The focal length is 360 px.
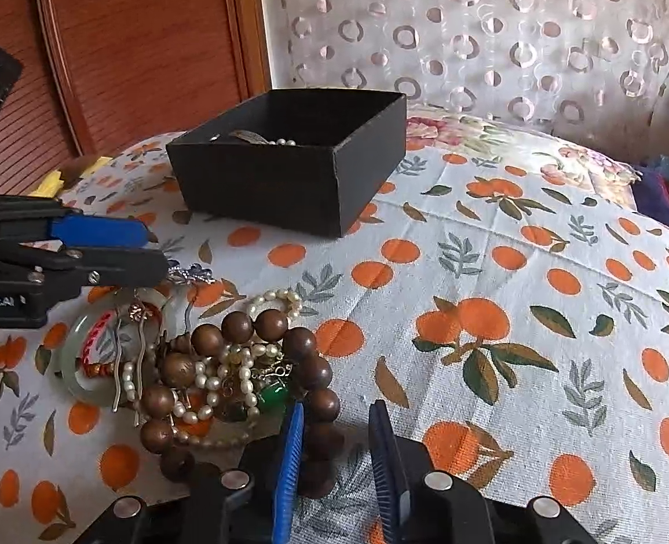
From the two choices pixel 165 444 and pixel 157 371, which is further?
pixel 157 371

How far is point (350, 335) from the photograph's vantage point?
0.502 ft

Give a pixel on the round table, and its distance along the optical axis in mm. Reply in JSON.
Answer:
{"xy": [541, 311], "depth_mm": 154}

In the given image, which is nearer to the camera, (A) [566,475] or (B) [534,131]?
(A) [566,475]

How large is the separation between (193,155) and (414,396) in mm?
188

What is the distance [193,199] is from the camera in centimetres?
23.6

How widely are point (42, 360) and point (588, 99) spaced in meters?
2.206

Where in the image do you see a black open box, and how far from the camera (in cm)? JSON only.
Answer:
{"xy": [292, 160], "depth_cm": 17.8}

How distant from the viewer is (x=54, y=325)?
175 mm

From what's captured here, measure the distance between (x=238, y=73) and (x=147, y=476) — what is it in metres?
1.415

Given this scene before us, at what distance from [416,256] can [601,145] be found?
2083mm

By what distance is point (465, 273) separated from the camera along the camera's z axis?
0.579 ft

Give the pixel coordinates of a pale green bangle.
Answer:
[73,352]

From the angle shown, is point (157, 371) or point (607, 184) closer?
point (157, 371)

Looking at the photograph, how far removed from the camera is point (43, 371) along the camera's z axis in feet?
0.486

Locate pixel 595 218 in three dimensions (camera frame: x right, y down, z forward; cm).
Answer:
(19.4, -4.9, 21.4)

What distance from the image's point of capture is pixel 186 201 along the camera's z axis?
242 mm

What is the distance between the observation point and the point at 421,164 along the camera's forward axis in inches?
10.71

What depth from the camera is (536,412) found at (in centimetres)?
11.6

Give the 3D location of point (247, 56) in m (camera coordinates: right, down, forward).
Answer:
(-0.334, -0.862, 1.192)
